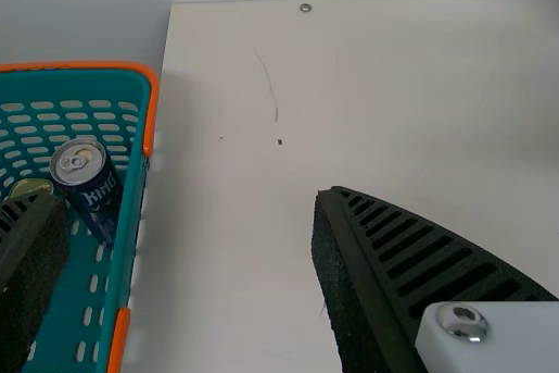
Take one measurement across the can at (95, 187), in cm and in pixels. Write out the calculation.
Actual span ~ 5.4 cm
Endpoints: (71, 206), (115, 173)
Apparent span = sqrt((115 - 71)**2 + (206 - 173)**2) = 55 px
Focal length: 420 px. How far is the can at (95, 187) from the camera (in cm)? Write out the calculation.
Depth = focal length * actual span / apparent span = 420 * 5.4 / 55 = 41.2 cm
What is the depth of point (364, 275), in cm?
8.6
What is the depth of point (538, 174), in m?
0.380
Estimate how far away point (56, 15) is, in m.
0.566
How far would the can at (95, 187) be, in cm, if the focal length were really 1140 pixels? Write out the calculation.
Depth = focal length * actual span / apparent span = 1140 * 5.4 / 55 = 111.9 cm
